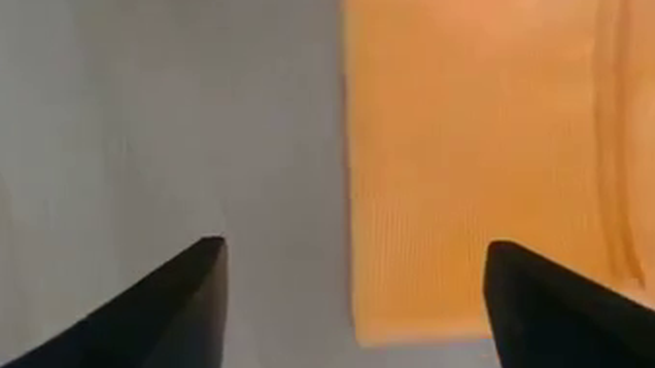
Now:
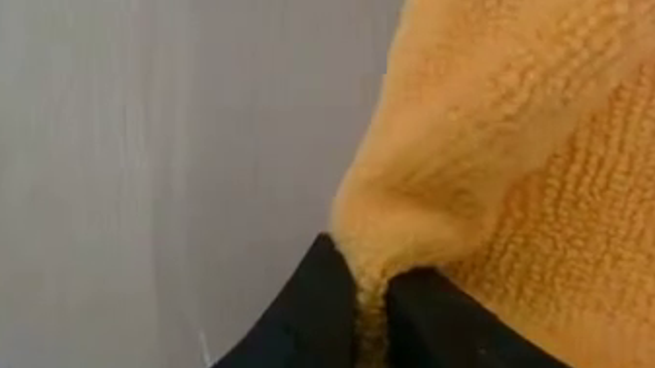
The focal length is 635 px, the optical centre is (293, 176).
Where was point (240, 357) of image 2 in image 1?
on the gripper
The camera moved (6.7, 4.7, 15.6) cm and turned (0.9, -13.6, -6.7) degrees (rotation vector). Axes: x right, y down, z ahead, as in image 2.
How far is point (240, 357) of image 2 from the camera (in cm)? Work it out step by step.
Same point in image 1: it moves with the camera, so can't triangulate
Depth by eye ≈ 6.7 cm
